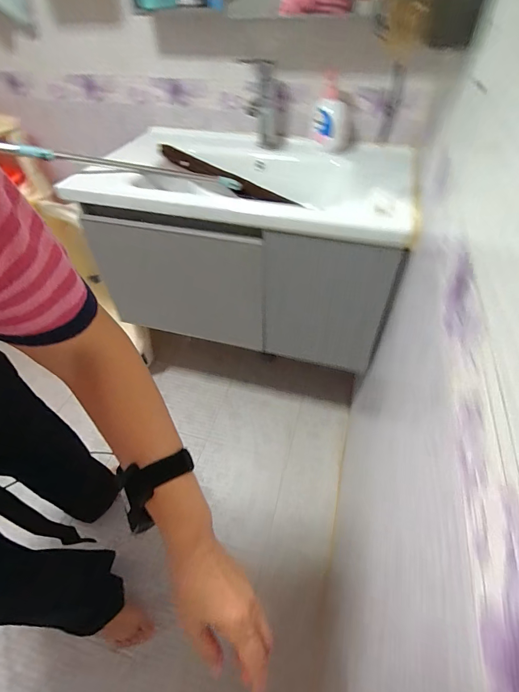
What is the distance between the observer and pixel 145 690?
812mm

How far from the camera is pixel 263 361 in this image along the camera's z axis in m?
1.415

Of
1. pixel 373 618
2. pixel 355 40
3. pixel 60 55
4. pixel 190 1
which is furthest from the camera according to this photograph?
pixel 60 55

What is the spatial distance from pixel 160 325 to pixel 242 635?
0.837 meters

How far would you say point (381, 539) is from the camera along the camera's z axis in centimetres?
99.2

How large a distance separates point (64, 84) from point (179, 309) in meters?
0.819

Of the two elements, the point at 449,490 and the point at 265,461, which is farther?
the point at 265,461

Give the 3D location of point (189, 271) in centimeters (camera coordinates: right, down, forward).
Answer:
(-17.8, -19.1, 87.5)

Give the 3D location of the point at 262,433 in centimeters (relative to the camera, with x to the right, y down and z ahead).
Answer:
(1.2, 31.9, 124.7)

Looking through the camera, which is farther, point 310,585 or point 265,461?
point 265,461

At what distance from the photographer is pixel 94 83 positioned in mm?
1052

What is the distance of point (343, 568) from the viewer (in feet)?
3.211

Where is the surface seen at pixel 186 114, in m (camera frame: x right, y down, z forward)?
(-0.218, -0.694, 1.031)

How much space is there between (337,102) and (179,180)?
44.0 centimetres

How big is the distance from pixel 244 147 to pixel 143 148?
0.293 meters

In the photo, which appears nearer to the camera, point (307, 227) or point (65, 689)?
point (307, 227)

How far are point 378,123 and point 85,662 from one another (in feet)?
5.070

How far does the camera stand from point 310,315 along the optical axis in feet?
2.831

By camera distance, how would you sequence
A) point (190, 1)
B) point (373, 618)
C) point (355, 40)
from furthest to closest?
point (373, 618) → point (190, 1) → point (355, 40)

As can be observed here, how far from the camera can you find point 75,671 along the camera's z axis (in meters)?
0.834

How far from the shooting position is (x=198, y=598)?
0.298 metres

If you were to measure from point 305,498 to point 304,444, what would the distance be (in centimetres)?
17.4

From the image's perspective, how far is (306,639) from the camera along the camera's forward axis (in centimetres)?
90.3
